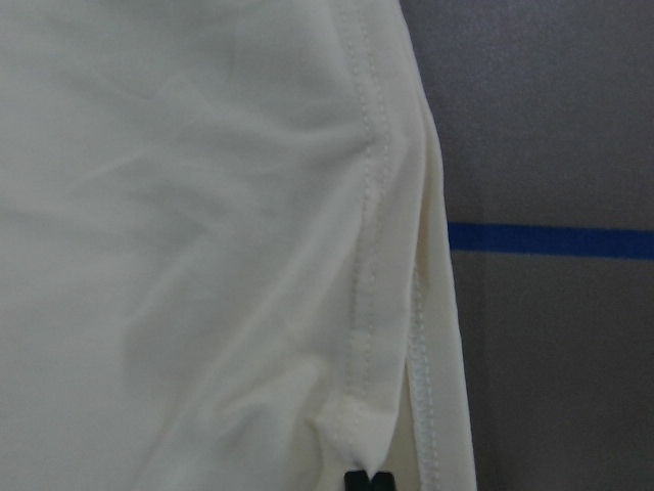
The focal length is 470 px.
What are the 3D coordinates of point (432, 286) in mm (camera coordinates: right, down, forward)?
(35, 14, 158)

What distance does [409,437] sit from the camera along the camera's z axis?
15.8 centimetres

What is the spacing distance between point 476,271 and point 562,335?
0.04 meters

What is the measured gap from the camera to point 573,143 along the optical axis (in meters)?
0.16

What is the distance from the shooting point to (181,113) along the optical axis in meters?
0.17

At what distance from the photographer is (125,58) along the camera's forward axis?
0.17 metres

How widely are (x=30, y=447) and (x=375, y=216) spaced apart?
0.15m

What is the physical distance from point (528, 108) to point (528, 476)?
126mm

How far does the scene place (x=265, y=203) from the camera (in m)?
0.17

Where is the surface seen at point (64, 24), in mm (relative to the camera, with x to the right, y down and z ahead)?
(-97, -81, 174)

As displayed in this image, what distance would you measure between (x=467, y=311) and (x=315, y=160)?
0.244 feet

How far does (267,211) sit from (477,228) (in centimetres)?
7.4

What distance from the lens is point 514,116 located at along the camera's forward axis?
0.17 metres

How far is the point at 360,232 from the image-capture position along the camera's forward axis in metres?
0.16

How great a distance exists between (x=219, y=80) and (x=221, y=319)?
85 mm

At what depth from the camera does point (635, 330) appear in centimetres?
16.0

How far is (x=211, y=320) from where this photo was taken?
0.543 feet

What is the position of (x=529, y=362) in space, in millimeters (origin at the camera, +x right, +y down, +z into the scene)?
(69, 41, 162)
